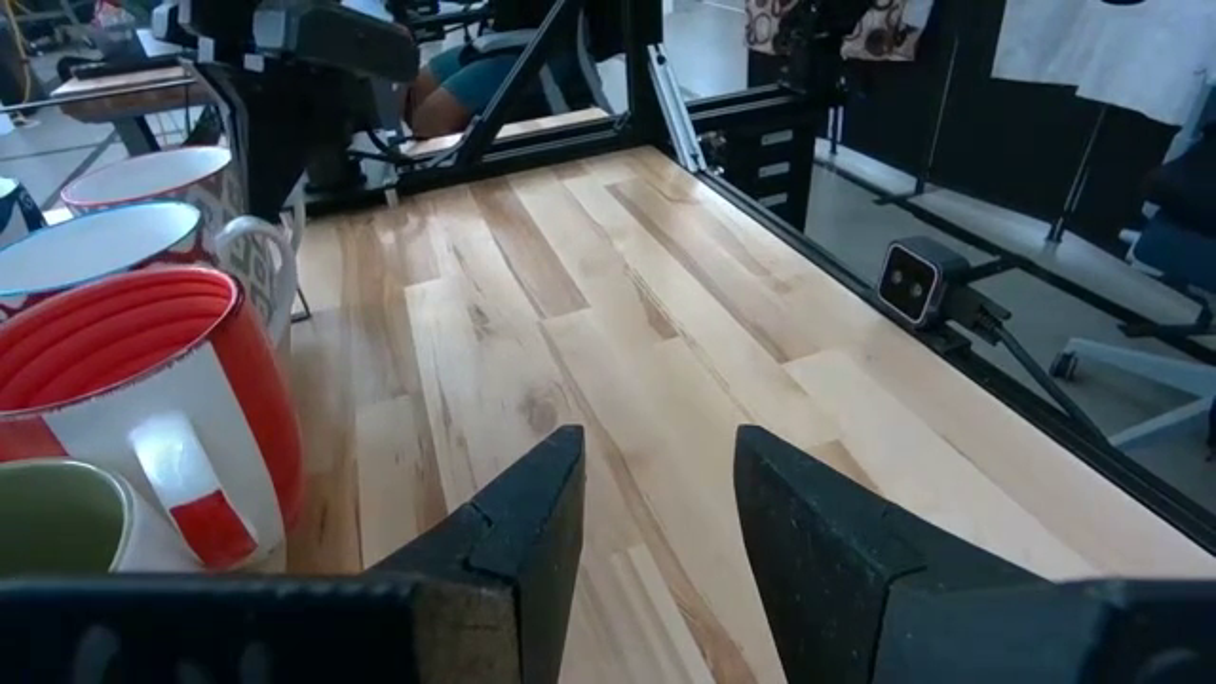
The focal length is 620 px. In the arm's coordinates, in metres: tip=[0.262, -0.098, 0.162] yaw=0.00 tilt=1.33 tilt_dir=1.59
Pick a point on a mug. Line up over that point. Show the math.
Mug: at (141, 379)
Going straight down, the gripper lands: below the picture
Gap right in the picture ≈ -0.155 m
Gap up in the picture ≈ 0.066 m
Picture right, in the arm's axes = (cos(yaw), sin(yaw)) = (cos(0.00), sin(0.00)) = (1.000, 0.000)
Picture up, in the arm's axes = (-sin(yaw), cos(yaw)) = (0.000, 1.000)
Move = gap right × picture right + gap up × picture up = -0.155 × (1.000, 0.000) + 0.066 × (0.000, 1.000) = (-0.155, 0.066) m
Goal = tip + move = (0.262, -0.098) + (-0.155, 0.066) = (0.107, -0.032) m
Distance to move = √((-0.155)² + 0.066²) = 0.168 m
Lined up to begin with (within 0.02 m)? 0.168 ≥ 0.02, so no
